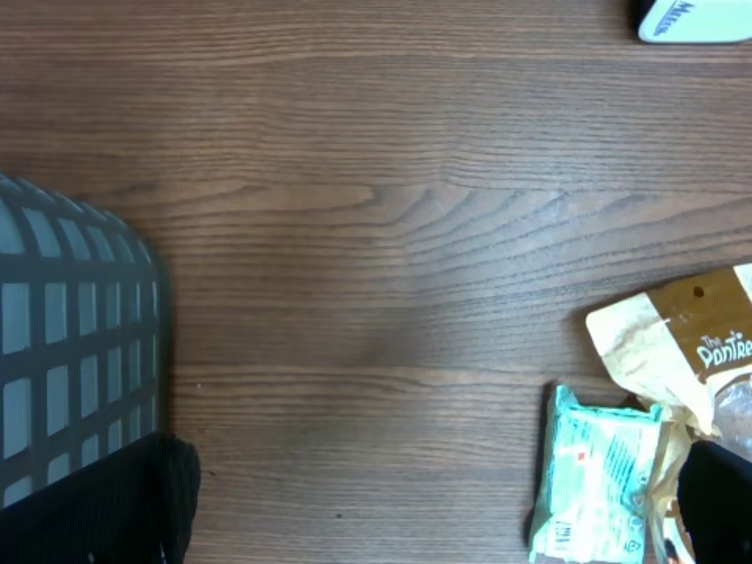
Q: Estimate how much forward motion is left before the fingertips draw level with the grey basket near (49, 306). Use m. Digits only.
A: 0.102
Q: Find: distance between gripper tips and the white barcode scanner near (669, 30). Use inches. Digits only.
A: 13.5
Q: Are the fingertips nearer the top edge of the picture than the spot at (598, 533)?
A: yes
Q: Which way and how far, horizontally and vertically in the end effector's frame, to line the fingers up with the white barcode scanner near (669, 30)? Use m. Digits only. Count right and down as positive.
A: 0.154, -0.076
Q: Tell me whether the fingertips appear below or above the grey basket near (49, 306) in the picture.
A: below
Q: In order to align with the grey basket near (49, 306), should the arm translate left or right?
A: left
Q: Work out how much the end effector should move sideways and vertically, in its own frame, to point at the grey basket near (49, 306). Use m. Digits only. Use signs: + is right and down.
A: -0.150, 0.023
